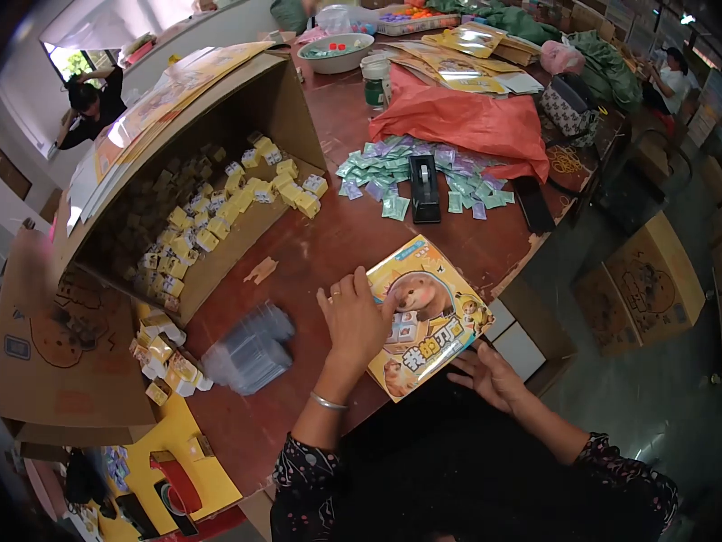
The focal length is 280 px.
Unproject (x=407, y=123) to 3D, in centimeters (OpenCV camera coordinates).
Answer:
(11.6, -37.9, 63.0)

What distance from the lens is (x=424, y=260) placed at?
442mm

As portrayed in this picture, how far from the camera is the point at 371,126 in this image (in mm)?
651

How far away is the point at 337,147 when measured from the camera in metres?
0.713

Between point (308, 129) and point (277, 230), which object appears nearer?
point (308, 129)

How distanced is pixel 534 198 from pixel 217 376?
2.647 ft

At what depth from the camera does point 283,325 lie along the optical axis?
492 millimetres

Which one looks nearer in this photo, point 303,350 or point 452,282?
point 452,282

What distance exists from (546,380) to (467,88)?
895 mm

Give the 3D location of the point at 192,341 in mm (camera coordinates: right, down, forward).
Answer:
(-398, 163, 550)

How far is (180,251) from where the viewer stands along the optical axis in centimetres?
56.6

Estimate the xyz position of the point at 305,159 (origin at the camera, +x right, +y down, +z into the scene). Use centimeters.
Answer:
(-14.4, -28.3, 65.7)

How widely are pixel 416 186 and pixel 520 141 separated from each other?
272 millimetres

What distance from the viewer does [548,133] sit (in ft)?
2.097

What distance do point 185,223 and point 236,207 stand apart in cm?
15.9

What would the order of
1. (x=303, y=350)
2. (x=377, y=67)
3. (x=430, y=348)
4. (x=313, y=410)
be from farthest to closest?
(x=377, y=67), (x=303, y=350), (x=430, y=348), (x=313, y=410)

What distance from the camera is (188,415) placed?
1.537 feet

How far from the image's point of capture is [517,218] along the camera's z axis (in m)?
0.545

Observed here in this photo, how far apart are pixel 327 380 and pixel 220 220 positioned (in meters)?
0.468

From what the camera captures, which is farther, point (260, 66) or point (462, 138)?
point (462, 138)

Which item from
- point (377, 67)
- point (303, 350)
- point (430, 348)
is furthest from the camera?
point (377, 67)

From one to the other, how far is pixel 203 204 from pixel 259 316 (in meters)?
0.373

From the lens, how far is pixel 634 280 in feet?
2.006
